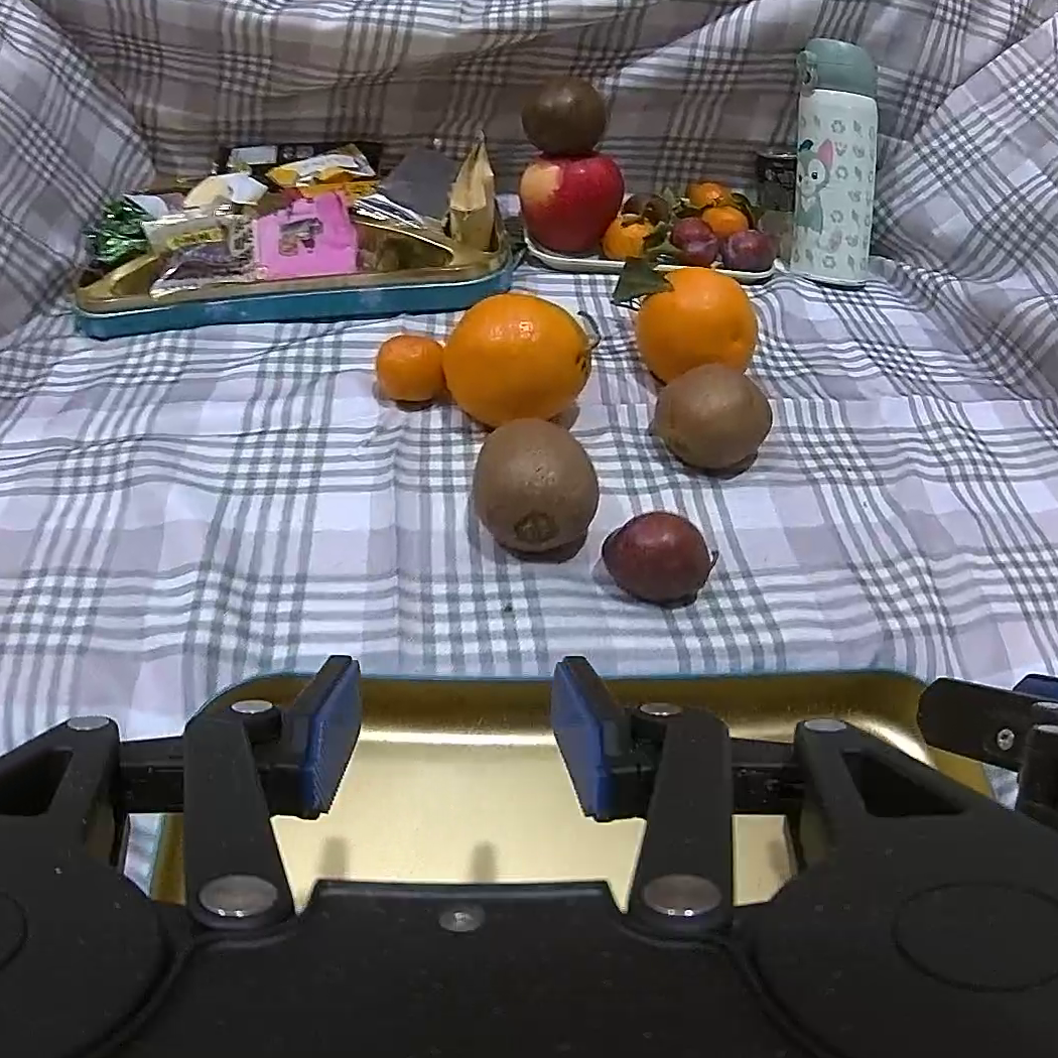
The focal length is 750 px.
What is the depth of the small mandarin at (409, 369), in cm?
39.6
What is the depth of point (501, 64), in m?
0.533
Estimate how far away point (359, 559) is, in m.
0.324
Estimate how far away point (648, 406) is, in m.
0.395
